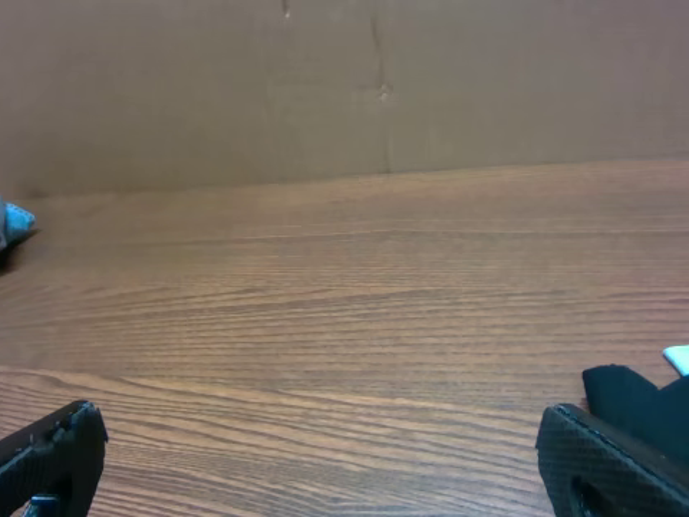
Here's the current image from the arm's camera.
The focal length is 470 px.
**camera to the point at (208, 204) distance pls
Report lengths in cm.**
63.5

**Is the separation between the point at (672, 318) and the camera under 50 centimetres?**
Yes.

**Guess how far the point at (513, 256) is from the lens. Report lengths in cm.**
42.9

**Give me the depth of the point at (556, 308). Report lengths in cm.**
36.5

